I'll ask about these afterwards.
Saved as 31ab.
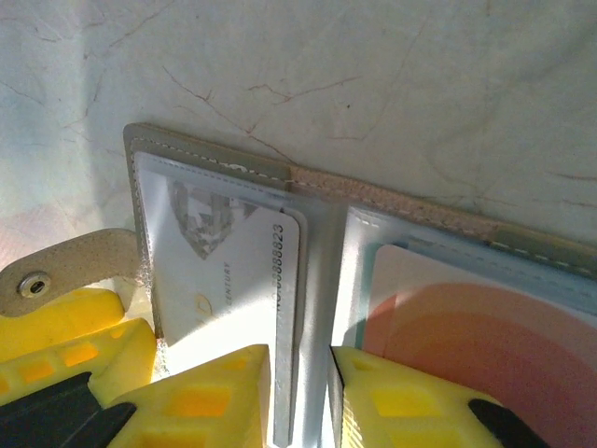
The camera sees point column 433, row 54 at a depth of 0.06 meters.
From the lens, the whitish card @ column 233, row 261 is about 0.10 meters away.
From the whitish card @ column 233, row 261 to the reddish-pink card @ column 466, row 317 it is 0.06 meters.
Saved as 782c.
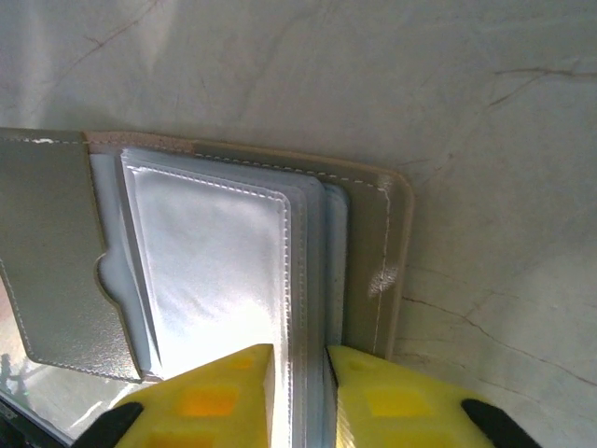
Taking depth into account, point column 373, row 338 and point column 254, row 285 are 0.03 meters apart.
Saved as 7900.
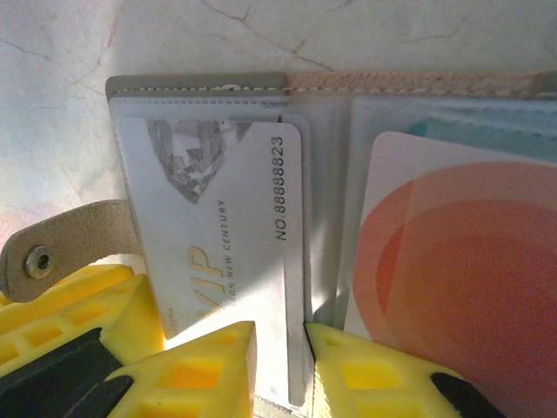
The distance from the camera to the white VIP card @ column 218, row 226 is 0.09 meters.
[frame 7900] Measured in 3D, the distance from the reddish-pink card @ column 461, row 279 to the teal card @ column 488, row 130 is 0.03 meters.
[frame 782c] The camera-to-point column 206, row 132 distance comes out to 0.10 meters.
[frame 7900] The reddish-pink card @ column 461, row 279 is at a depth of 0.07 meters.
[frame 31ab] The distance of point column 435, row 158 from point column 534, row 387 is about 0.05 meters.
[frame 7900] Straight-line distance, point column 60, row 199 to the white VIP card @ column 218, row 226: 0.10 meters.
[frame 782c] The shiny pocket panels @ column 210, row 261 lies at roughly 0.10 meters from the camera.
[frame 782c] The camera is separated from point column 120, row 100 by 0.11 meters.
